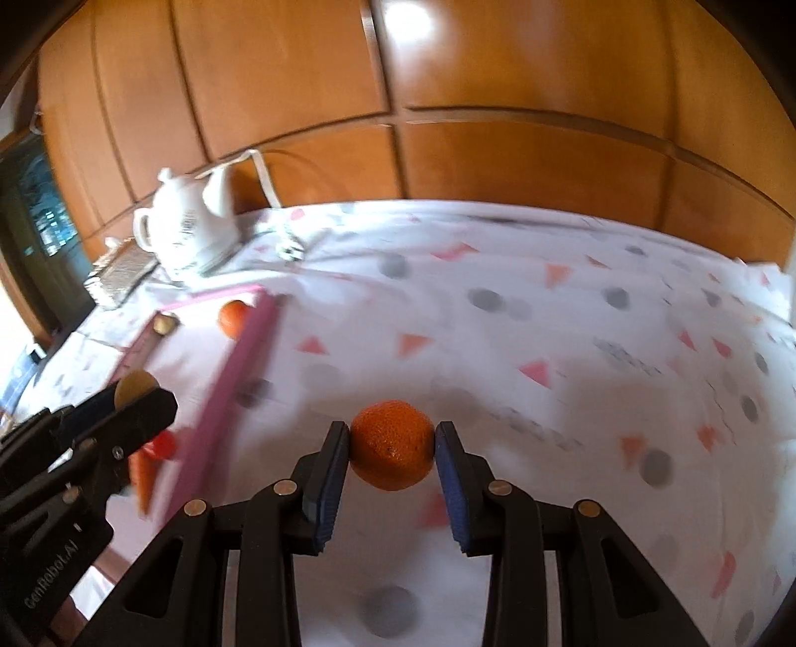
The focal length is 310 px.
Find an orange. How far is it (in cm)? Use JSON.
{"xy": [392, 444], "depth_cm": 11.2}
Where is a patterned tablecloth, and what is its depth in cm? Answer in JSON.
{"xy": [571, 309], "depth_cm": 24.8}
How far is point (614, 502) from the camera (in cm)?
13.2
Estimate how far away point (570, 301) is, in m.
0.253
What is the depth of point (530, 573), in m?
0.045
